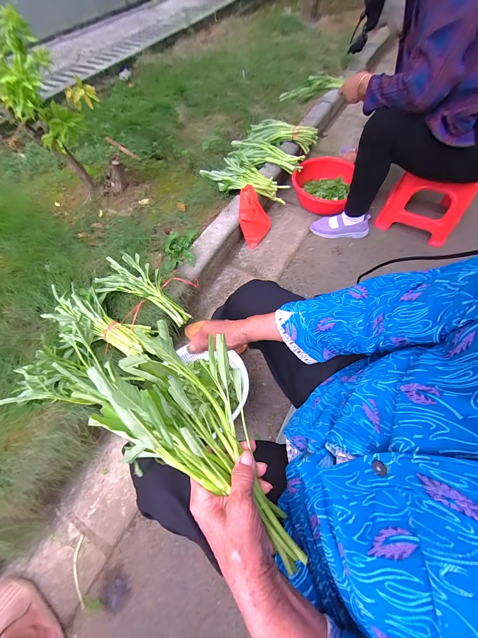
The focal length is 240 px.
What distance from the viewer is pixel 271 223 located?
48.60 inches

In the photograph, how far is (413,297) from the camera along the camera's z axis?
261 mm

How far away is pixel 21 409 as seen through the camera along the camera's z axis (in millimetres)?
674

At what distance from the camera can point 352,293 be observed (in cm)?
33.7

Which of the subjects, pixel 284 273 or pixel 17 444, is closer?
pixel 17 444

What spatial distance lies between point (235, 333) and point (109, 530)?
2.266 ft

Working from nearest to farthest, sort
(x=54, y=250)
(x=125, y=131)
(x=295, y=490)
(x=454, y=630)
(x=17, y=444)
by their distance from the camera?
(x=454, y=630)
(x=295, y=490)
(x=17, y=444)
(x=54, y=250)
(x=125, y=131)

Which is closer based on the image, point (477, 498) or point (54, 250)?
point (477, 498)

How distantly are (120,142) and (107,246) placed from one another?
1000mm

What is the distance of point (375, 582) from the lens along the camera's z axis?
7.19 inches

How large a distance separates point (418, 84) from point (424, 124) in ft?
0.371

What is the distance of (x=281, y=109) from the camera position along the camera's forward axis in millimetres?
1799

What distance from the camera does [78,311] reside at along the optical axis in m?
0.777

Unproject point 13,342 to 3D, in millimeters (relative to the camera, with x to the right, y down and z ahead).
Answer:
(-768, 81, 833)

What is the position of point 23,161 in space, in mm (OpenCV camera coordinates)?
(-1277, -930, 1446)

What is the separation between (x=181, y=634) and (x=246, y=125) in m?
2.419

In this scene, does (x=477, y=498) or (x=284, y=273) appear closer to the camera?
(x=477, y=498)

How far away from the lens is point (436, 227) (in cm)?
107.3

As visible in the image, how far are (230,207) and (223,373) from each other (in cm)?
101.3

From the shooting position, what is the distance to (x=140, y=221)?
119.3cm

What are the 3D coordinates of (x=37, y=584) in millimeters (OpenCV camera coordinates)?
(-501, 659, 607)

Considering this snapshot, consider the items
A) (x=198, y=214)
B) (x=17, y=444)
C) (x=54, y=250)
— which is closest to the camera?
(x=17, y=444)

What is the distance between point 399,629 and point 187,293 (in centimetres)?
86.0
